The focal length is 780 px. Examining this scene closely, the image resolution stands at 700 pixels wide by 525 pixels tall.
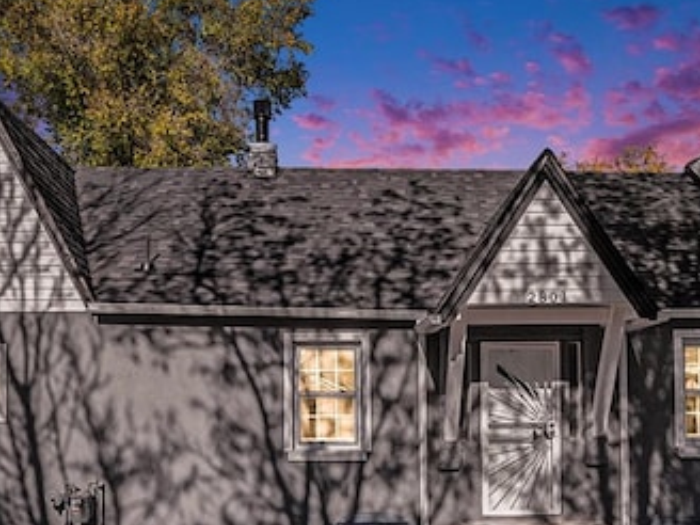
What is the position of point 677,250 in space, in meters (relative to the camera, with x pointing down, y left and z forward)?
(-0.16, -5.06, 12.81)

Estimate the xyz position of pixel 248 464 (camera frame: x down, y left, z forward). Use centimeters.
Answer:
(288, 145, 1091)

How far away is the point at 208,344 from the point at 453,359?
3.45 m

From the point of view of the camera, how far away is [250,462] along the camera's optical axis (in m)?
10.9

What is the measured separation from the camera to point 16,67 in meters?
22.3

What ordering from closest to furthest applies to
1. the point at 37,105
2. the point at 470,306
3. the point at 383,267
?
the point at 470,306 → the point at 383,267 → the point at 37,105

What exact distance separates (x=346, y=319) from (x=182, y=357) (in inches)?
95.5

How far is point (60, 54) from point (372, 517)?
17.6 meters

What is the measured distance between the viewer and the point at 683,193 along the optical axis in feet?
47.7

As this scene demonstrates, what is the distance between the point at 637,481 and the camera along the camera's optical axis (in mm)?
11372

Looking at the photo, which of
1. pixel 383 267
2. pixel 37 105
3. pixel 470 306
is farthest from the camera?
pixel 37 105

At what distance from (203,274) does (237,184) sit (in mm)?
3132

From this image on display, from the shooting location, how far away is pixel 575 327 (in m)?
11.6

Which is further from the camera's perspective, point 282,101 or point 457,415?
point 282,101

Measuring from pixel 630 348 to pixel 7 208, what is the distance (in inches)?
367

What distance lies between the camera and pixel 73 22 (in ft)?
72.7

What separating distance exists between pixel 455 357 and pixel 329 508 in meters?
2.81

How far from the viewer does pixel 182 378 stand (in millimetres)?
10957

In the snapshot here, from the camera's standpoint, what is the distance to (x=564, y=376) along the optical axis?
38.2 ft

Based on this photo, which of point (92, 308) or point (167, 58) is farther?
point (167, 58)

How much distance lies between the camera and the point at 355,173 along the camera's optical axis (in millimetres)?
14856

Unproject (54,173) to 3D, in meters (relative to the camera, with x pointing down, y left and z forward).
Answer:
(-1.51, 5.04, 12.95)
